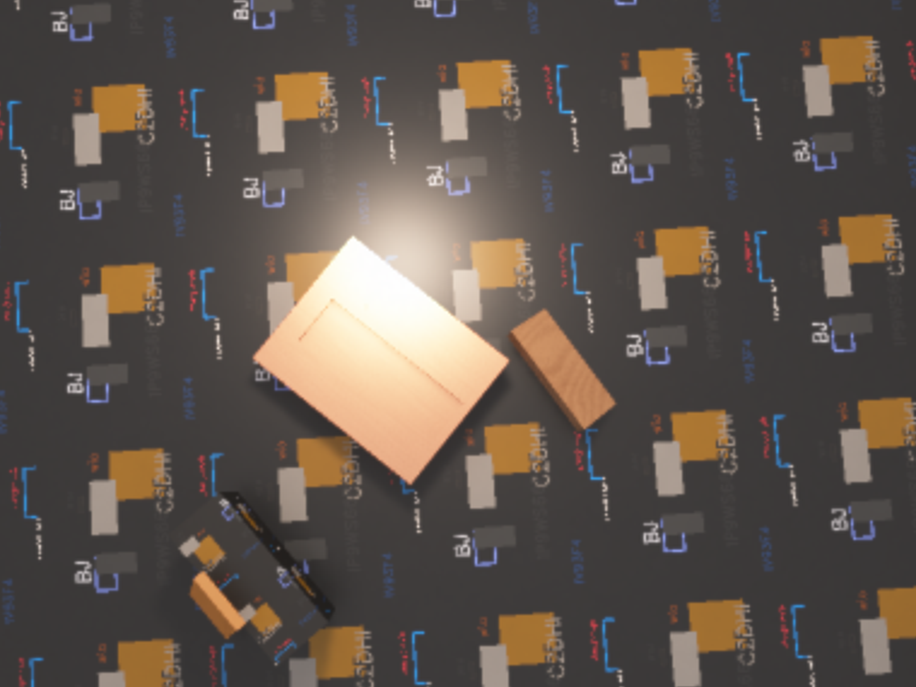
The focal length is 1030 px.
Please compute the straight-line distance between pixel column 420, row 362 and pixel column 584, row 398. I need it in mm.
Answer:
146
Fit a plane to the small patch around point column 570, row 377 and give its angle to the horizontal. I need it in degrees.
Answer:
38
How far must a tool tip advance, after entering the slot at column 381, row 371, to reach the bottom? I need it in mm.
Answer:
5
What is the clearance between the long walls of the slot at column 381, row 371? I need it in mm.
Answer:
45
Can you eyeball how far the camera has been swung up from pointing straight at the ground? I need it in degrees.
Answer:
8
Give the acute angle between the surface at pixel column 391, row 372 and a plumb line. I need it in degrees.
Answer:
90
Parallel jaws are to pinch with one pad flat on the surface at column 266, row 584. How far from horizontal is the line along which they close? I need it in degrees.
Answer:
90
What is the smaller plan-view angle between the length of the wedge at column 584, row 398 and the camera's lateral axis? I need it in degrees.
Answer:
54
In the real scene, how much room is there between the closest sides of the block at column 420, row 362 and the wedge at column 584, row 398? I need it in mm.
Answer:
18
